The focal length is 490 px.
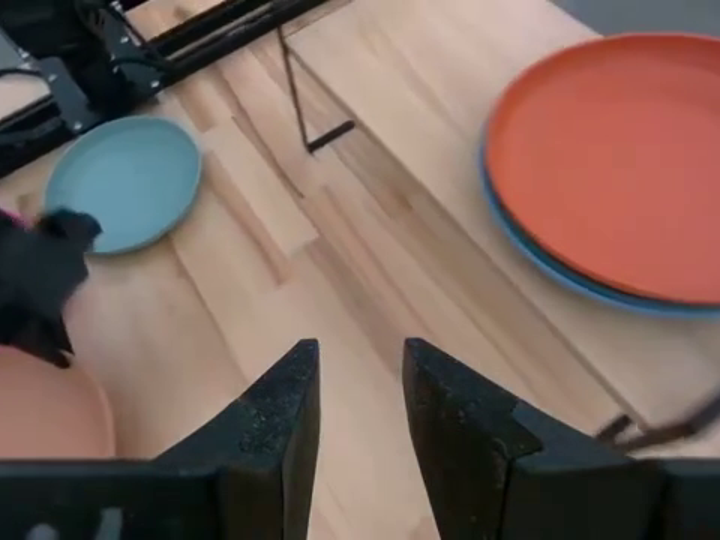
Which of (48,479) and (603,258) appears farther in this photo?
(603,258)

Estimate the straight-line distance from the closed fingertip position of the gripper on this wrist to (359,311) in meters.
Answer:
0.360

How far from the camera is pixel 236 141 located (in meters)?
0.570

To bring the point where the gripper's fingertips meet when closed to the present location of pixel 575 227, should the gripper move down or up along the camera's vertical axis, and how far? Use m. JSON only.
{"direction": "up", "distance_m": 0.044}

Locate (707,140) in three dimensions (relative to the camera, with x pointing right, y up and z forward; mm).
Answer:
(212, 79, 314)

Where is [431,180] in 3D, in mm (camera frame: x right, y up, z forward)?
(50, 64, 354)

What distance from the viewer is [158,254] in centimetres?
50.6

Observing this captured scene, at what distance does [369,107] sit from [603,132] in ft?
0.547

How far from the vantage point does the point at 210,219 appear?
1.716 ft

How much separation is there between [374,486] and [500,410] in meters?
0.363

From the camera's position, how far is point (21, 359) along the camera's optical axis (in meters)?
0.451

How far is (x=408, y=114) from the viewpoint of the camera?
383 millimetres

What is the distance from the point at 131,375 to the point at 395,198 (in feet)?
1.050

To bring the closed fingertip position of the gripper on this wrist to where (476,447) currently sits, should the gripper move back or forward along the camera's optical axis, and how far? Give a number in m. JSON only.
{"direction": "back", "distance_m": 0.038}

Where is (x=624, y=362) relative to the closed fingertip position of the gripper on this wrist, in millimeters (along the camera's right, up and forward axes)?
(151, -34, 183)

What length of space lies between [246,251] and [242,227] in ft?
0.101

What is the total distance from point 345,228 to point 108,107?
34.6 cm

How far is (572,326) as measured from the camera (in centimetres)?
30.3

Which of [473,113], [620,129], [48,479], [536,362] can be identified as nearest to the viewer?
[48,479]

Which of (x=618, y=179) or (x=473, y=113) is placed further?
(x=473, y=113)

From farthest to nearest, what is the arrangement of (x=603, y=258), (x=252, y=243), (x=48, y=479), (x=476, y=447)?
(x=252, y=243), (x=603, y=258), (x=476, y=447), (x=48, y=479)

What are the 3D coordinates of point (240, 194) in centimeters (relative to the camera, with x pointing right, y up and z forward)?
(-13.4, 8.5, 53.7)

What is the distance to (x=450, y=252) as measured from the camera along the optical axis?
0.494 m

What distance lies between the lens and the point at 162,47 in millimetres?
628

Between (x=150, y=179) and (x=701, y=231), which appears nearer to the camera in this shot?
(x=701, y=231)

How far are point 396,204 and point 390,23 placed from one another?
6.88 inches

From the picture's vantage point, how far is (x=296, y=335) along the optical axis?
461 millimetres
